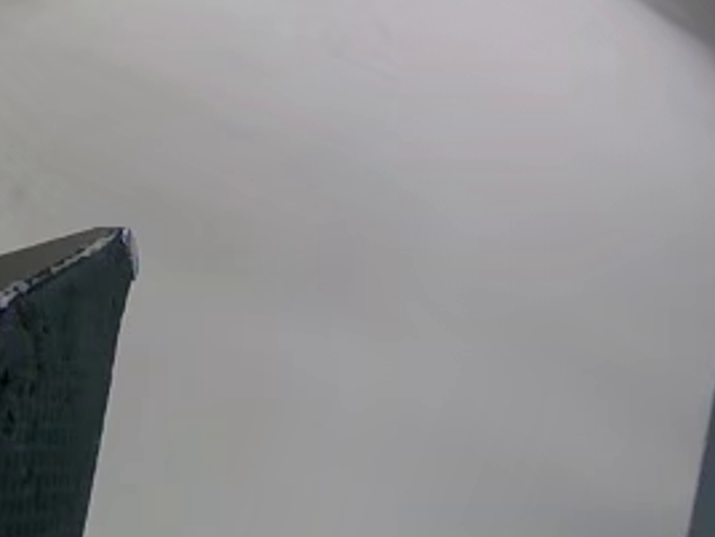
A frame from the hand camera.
The z-distance from the camera to the surface at (612, 193) is 0.29 m.
The distance from the surface at (612, 193) to the surface at (390, 383) is 0.11 m.
The surface at (438, 54) has a depth from the camera of 0.29 m.
The surface at (86, 458) sits 0.09 m from the camera.
Between the surface at (65, 452) and the surface at (601, 102), the more distant from the lens is the surface at (601, 102).
